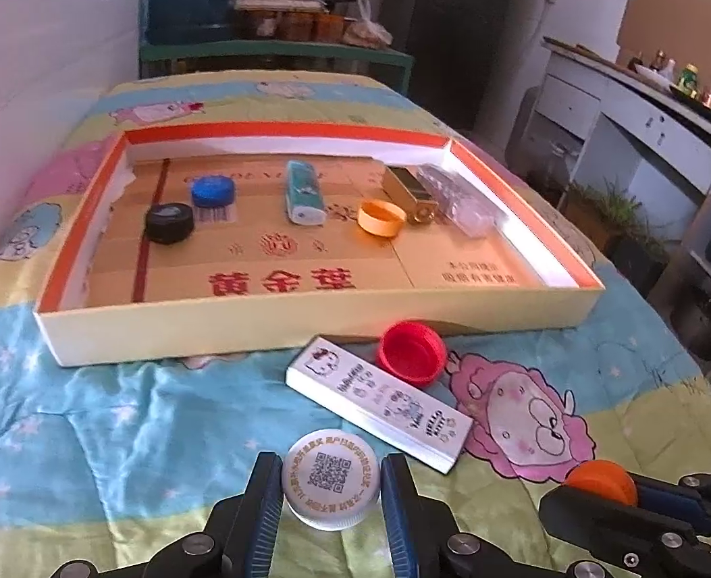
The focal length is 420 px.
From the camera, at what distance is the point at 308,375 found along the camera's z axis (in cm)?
16.4

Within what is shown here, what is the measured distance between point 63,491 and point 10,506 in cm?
2.6

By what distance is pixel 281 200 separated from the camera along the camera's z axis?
0.28m

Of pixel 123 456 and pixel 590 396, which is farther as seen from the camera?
pixel 590 396

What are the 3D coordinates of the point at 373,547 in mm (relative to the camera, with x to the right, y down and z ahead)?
(7, 88, 123)

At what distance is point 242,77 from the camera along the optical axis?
635 mm

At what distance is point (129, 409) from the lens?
0.14 meters

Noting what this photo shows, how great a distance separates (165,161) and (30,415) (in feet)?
0.82

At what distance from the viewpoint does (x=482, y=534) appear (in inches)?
5.18

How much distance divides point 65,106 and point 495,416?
563 millimetres

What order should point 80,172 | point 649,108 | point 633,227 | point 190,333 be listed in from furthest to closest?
point 633,227, point 649,108, point 80,172, point 190,333

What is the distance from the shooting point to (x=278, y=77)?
0.66 meters

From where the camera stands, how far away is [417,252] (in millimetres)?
264

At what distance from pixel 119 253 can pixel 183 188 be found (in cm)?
8.8

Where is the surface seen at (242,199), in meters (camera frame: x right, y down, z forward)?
(-0.076, -0.063, 0.275)

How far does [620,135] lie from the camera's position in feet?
4.06

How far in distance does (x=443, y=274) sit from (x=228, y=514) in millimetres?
198

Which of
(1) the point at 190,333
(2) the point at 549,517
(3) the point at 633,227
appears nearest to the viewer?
(2) the point at 549,517

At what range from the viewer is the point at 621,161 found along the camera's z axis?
1.31 metres

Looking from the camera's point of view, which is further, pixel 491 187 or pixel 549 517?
pixel 491 187

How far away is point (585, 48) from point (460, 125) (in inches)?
47.87

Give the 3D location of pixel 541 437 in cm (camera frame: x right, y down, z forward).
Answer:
(8.9, 6.7, 17.3)

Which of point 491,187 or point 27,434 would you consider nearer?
point 27,434
